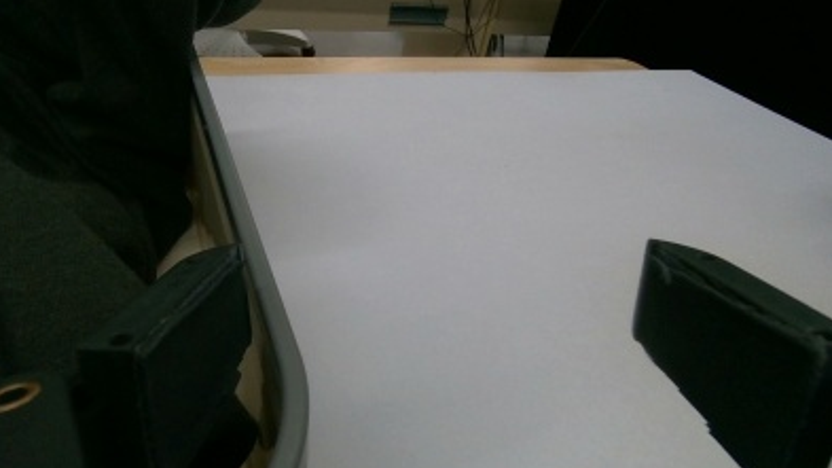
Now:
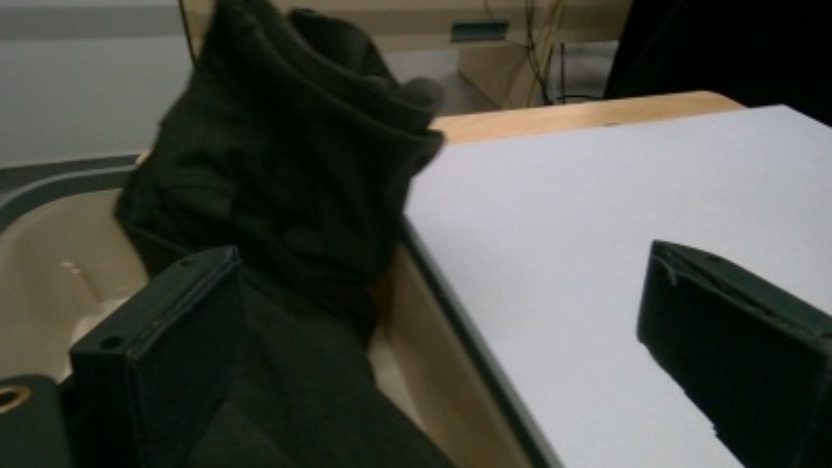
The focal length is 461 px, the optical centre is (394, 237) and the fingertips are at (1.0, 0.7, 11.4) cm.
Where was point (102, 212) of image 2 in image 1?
out of view
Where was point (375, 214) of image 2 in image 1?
[149, 50]
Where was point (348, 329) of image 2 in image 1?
[133, 215]
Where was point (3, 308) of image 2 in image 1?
out of view
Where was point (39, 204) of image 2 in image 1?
out of view
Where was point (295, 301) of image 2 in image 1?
[47, 162]
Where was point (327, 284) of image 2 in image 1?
[100, 153]
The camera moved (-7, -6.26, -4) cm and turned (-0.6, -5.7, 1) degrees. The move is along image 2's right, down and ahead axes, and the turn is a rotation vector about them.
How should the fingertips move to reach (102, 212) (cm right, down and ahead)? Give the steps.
Same point in image 1: out of view, so can't triangulate
Estimated depth ≈ 24.7 cm
Right of the camera ≈ -15.8 cm
Down from the camera ≈ -1.3 cm
From the fingertips = (right, down, depth) − fingertips = (-15.8, -1.3, 24.7) − (1.0, 0.7, 11.4) = (-16.8, -2.0, 13.3) cm
Is that point where the fingertips would close? no
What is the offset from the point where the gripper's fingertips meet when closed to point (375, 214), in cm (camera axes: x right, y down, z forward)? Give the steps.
Same point in image 1: (149, 50)
Lens distortion: small
With the camera's turn undone = (149, 50) rotated by (0.6, 5.7, -1) degrees = (201, 57)
Parallax in x = 201 − 375 = -174 px
Pixels from centre = 201 − 394 = -193 px
Depth = (focal length × move right − pixels from centre × move ahead) ÷ parallax = (461 × (-7) − (-193) × (-4)) ÷ (-174) = (-3227 − 772) ÷ (-174) = -3999 ÷ (-174) = 23.0 cm
Right of the camera = (x − centre x) × depth ÷ focal length = (375 − 394) × 23.0 ÷ 461 = -0.9 cm
Down from the camera = (y − centre y) × depth ÷ focal length = (214 − 237) × 23.0 ÷ 461 = -1.1 cm
From the fingertips = (right, down, depth) − fingertips = (-0.9, -1.1, 23.0) − (1.0, 0.7, 11.4) = (-1.9, -1.8, 11.6) cm
Is that point where the fingertips would close? no
